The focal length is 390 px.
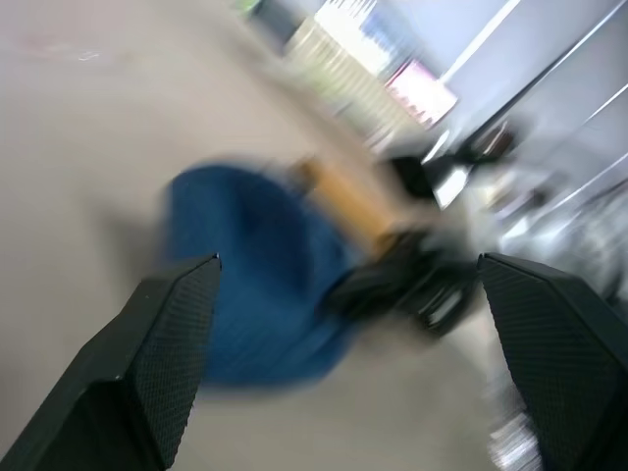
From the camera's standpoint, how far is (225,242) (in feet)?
0.525

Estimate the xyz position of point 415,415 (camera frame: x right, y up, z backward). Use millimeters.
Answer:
(53, -98, -208)

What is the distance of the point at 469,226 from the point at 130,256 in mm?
180

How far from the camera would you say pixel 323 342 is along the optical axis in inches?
6.59

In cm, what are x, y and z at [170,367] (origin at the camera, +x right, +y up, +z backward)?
(-2.7, -2.4, -7.0)

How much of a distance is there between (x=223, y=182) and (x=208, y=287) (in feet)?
0.291

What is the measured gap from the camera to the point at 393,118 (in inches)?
19.72

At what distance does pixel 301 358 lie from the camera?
156 millimetres

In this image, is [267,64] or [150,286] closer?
[150,286]

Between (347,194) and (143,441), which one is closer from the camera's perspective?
(143,441)

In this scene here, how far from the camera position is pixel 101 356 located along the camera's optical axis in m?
0.059

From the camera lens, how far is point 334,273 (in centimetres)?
18.7

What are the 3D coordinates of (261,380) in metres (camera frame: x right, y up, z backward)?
(-0.022, -0.054, -0.143)

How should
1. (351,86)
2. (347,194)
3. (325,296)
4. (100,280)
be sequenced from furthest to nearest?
(351,86), (347,194), (325,296), (100,280)

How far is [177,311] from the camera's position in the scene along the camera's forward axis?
0.241 feet

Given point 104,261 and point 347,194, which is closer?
point 104,261

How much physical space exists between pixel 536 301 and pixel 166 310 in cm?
7.2

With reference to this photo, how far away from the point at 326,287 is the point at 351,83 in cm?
39.8

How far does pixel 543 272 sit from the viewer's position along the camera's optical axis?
0.258 feet

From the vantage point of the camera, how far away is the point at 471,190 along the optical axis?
0.224 meters

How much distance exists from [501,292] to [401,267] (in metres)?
0.113

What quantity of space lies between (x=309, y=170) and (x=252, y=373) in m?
0.222

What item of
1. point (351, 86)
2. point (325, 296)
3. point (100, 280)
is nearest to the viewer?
point (100, 280)
